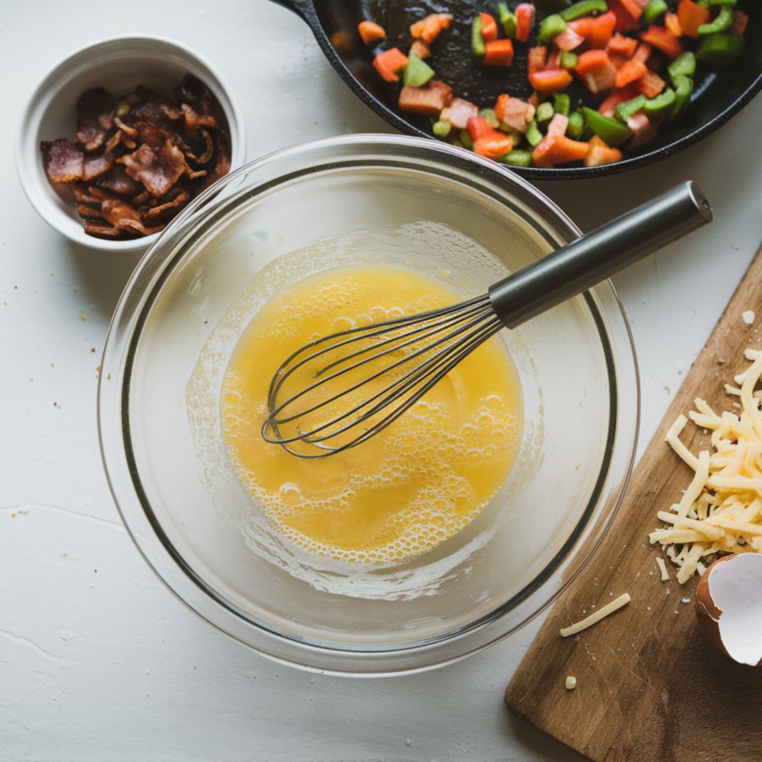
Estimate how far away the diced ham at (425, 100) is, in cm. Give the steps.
Endpoints: (399, 97), (452, 97)
True size: about 2.4 cm
Size in pixels = 452 - 399 = 53 px
Focal length: about 1370 px
Distance = focal length * true size / size in pixels = 1370 * 2.4 / 53 = 62.0 cm
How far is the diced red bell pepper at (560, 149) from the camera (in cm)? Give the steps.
Endpoints: (532, 156), (588, 143)
True size: about 2.5 cm
Size in pixels = sqrt((588 - 532)^2 + (156 - 143)^2) = 57 px
Distance = focal length * true size / size in pixels = 1370 * 2.5 / 57 = 60.1 cm
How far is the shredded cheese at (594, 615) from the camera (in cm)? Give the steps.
Endpoints: (561, 636), (630, 597)
True size: about 3.4 cm
Size in pixels = sqrt((630 - 561)^2 + (636 - 597)^2) = 79 px
Distance = focal length * true size / size in pixels = 1370 * 3.4 / 79 = 59.0 cm
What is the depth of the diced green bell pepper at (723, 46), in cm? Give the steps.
Endpoints: (697, 49), (742, 49)
True size: about 2.0 cm
Size in pixels = 742 - 697 = 45 px
Distance = focal length * true size / size in pixels = 1370 * 2.0 / 45 = 60.9 cm
